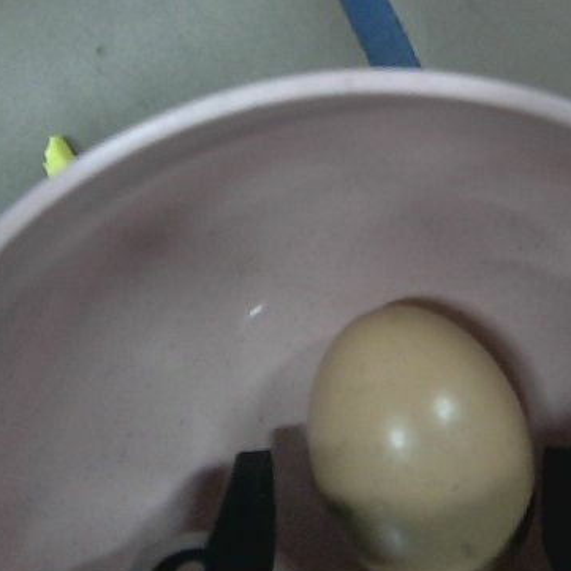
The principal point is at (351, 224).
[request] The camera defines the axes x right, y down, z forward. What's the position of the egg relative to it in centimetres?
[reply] (1.2, 3.8, 14.0)
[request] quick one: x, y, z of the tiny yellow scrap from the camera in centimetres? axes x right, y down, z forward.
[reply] (-6.6, -1.6, 16.4)
